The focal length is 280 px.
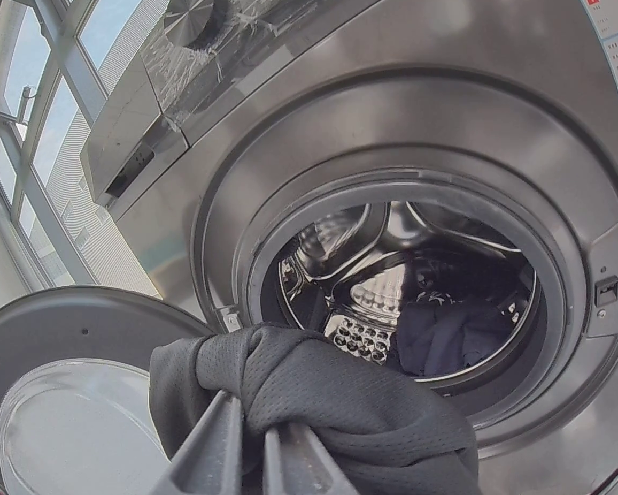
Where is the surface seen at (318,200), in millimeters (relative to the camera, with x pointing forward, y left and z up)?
(218, -8, 37)

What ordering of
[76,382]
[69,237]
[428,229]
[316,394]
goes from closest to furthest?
[316,394], [76,382], [428,229], [69,237]

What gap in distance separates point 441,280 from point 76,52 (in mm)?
1960

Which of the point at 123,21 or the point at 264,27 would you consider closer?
the point at 264,27

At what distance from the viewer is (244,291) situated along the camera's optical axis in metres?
0.298

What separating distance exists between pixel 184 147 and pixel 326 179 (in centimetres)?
13.2

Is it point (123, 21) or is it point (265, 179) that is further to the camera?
point (123, 21)

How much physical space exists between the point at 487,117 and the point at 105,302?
1.249 ft

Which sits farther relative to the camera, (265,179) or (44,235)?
(44,235)

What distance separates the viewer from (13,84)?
125.6 cm

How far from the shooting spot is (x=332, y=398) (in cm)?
7.2

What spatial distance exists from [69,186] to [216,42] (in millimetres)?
2220

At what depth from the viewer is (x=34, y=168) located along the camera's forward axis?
168.1cm

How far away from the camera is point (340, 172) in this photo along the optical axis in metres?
0.209

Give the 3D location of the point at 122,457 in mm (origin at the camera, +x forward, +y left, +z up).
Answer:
(204, 182, -227)

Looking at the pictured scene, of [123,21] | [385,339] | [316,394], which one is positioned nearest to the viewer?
[316,394]

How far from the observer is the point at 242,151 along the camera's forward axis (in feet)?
0.723

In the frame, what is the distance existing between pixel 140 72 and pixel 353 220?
0.421 m

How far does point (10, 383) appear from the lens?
0.185 m

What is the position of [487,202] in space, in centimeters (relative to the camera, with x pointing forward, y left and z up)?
(17.6, -12.2, 2.9)

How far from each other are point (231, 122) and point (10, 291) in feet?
12.477

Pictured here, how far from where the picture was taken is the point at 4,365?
0.182 m

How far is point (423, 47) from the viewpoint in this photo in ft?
0.470
